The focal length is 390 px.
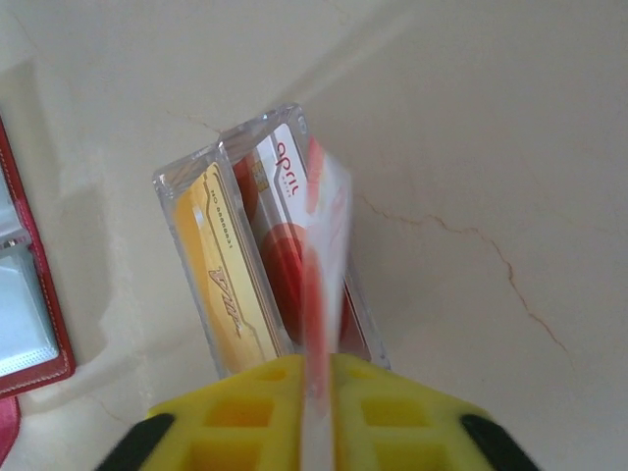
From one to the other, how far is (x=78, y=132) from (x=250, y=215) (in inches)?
4.83

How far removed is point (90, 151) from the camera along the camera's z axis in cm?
20.6

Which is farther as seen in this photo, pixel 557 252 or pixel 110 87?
pixel 110 87

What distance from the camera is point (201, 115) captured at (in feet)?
0.66

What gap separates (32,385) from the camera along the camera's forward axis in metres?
0.20

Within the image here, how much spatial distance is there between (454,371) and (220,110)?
17.6cm

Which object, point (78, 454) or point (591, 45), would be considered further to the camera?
point (78, 454)

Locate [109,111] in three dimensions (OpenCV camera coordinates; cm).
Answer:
(-10.9, -6.7, 20.5)

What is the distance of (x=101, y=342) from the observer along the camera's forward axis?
8.10 inches

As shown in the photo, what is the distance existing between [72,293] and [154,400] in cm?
7.3

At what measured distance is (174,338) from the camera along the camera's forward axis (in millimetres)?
201

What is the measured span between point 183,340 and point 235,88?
0.436ft

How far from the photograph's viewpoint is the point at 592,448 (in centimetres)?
18.1

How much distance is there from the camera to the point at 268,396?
0.07m

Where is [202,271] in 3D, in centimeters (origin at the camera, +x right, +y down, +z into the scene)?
(-5.1, 1.7, 17.8)

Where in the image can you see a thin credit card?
(322, 216)

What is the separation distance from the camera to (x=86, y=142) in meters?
0.21
